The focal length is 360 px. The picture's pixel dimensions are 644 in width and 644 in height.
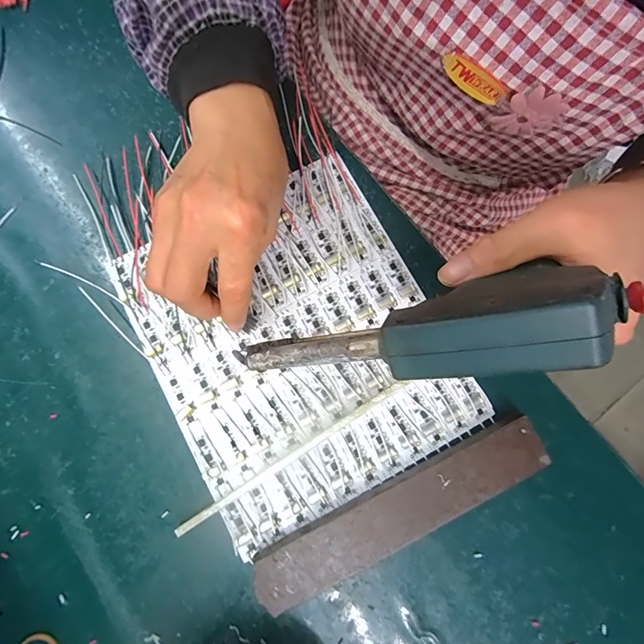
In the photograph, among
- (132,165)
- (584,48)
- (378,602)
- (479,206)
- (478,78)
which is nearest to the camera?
(584,48)

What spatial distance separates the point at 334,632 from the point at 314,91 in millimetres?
451

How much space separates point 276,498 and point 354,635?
9.6cm

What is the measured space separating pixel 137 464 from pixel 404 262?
237 millimetres

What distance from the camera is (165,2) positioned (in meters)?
0.207

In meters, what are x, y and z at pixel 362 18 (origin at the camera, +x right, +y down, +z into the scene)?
(0.025, -0.187, 0.224)

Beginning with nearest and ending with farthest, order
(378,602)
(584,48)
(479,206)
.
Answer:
1. (584,48)
2. (378,602)
3. (479,206)

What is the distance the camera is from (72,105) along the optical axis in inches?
11.61

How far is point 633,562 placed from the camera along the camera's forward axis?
246mm

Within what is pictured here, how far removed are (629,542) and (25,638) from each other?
1.302 ft

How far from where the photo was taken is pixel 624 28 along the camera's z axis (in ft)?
0.561

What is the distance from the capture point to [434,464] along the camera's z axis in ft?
0.772

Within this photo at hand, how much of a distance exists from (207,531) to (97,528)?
70 mm

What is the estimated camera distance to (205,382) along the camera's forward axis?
256 millimetres

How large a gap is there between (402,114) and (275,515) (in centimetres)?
31.0

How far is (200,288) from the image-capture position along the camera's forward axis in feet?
0.691

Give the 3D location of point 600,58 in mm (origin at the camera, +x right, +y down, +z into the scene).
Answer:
(140, -132, 182)

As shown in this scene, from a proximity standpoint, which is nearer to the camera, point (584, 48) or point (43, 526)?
point (584, 48)

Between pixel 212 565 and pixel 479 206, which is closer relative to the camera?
pixel 212 565

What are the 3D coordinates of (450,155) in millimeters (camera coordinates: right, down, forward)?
(102, -132, 288)

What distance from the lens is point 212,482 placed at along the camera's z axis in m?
0.242

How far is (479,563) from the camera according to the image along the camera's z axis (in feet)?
0.781
